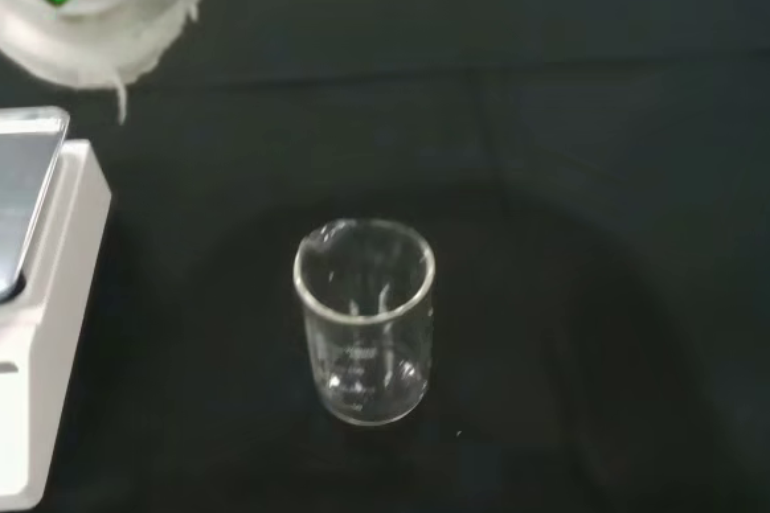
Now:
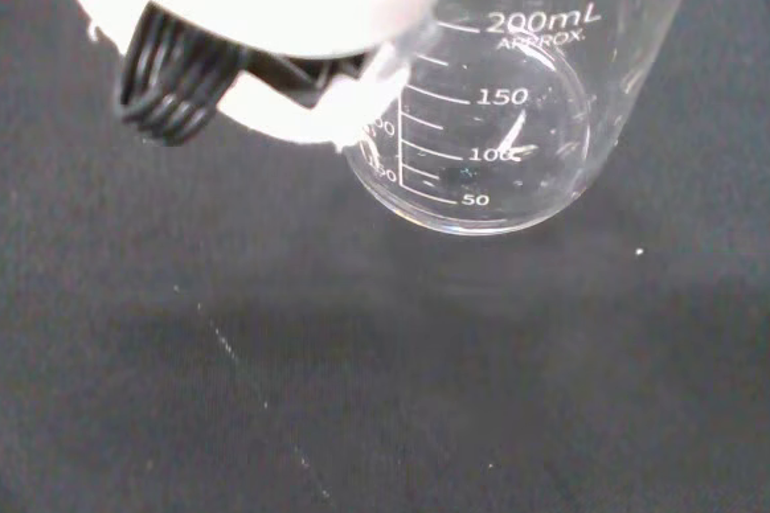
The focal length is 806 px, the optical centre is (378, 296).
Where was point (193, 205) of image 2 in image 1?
[257, 422]
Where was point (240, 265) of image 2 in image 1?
[279, 449]
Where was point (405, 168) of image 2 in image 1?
[347, 405]
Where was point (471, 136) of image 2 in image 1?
[370, 396]
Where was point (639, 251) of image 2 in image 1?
[458, 431]
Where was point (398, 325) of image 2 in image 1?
[349, 473]
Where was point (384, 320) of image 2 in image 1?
[343, 471]
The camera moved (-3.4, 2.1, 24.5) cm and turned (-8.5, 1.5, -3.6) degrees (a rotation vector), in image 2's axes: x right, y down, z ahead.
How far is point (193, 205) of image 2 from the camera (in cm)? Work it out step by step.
Same point in image 1: (257, 422)
Lens distortion: small
With the camera's turn undone = (257, 422) rotated by (8.5, -1.5, 3.6) degrees = (233, 293)
Parallax in y = 293 - 205 = 88 px
Pixels from centre = 293 - 296 = -3 px
Depth = (focal length · move down - pixels from centre · move ahead) / parallax = (806 · 2.1 - (-3) · 24.5) / 88 = (1692.6 - (-73.5)) / 88 = 1766.1 / 88 = 20.1 cm
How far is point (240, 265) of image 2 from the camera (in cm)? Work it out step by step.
Same point in image 1: (279, 449)
Lens distortion: small
With the camera's turn undone = (279, 449) rotated by (8.5, -1.5, 3.6) degrees = (254, 321)
Parallax in y = 321 - 265 = 56 px
Pixels from centre = 321 - 296 = 25 px
Depth = (focal length · move down - pixels from centre · move ahead) / parallax = (806 · 2.1 - 25 · 24.5) / 56 = (1692.6 - 612.5) / 56 = 1080.1 / 56 = 19.3 cm
